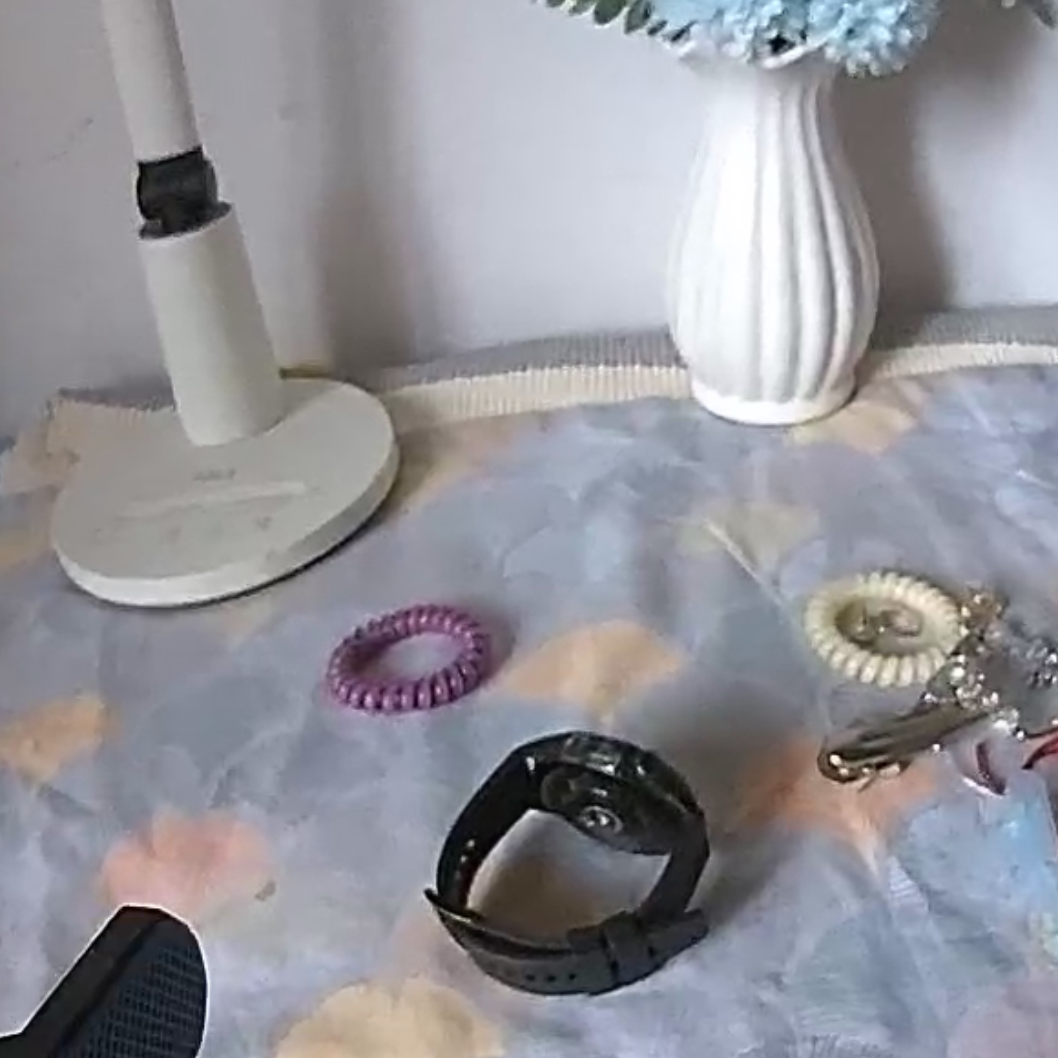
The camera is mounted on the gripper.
Suppose the picture is spun 180°: on which side of the white desk lamp seen at (x=258, y=473) does the black watch seen at (x=622, y=794) land, left or right? -> Left.
If a tool sweeps the black watch seen at (x=622, y=794) rightward in the camera image, does the black watch seen at (x=622, y=794) get closer to the white desk lamp seen at (x=258, y=473)? -> No.
If a grayscale depth render shows close things white and distant things black, which would be whiter, the white desk lamp seen at (x=258, y=473) or the black watch seen at (x=622, y=794)? -> The black watch.
